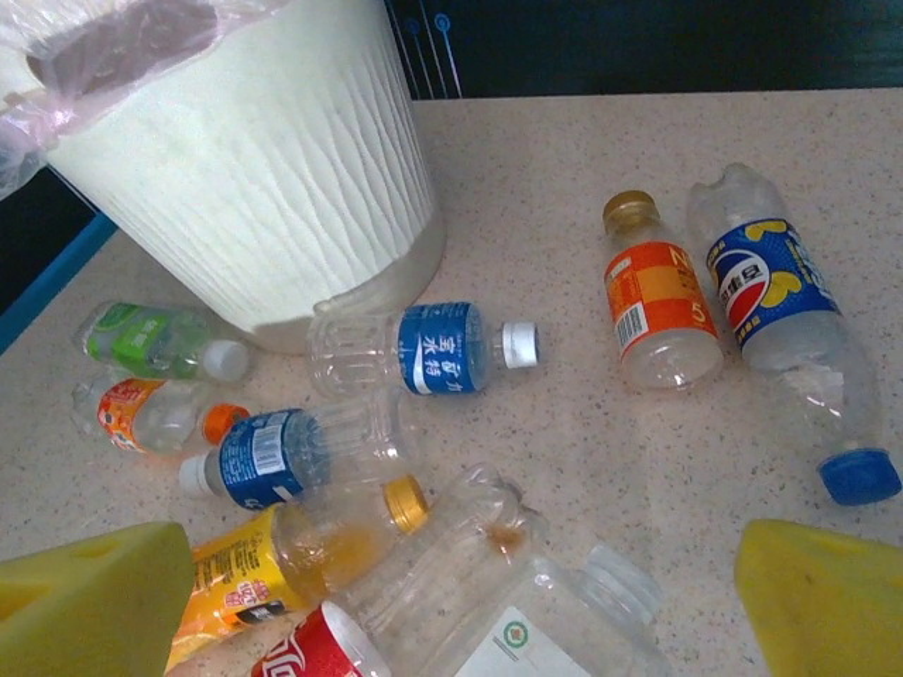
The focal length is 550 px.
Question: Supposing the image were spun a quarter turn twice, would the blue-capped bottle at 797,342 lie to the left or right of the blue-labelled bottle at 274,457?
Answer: left

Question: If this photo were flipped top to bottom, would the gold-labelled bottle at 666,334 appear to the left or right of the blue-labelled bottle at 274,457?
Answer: right

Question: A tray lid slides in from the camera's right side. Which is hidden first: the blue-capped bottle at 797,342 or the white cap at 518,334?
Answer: the blue-capped bottle

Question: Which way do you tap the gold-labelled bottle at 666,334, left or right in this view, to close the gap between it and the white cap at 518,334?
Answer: left

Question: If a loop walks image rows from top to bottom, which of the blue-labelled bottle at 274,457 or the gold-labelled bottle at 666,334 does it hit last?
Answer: the blue-labelled bottle

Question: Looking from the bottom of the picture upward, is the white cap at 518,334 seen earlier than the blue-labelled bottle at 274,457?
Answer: no

